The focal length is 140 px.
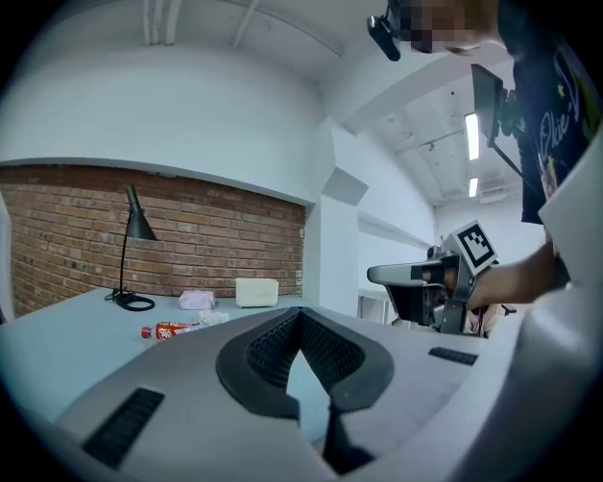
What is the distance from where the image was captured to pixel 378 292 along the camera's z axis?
1.097 meters

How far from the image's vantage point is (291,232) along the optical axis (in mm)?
1028

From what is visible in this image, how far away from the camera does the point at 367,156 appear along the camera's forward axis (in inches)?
62.78

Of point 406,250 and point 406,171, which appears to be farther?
point 406,171

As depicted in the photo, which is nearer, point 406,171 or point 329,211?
point 329,211

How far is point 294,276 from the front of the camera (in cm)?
101.1

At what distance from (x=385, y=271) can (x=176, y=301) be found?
0.825 meters

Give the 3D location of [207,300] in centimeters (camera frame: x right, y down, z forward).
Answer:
(-40.3, 25.8, 53.9)

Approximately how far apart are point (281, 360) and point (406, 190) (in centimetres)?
313.4

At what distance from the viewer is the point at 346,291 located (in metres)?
1.003

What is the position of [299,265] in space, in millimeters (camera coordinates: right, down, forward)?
(-17, 178, 1041)

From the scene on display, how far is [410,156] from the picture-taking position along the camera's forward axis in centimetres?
223.4

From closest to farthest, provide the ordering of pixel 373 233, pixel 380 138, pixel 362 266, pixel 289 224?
pixel 289 224
pixel 362 266
pixel 373 233
pixel 380 138

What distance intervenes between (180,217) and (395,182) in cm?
265.3

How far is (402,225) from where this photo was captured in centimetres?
191.7

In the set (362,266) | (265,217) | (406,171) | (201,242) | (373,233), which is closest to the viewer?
(201,242)

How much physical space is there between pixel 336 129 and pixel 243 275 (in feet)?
4.082

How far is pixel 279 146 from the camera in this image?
34.64 inches

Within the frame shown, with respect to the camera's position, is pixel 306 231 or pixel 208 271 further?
pixel 306 231

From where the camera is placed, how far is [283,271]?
967 millimetres

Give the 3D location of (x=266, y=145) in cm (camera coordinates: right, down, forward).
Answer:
(-22.7, -62.3, 82.4)

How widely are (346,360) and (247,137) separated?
1.050 meters

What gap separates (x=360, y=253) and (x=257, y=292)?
1.166m
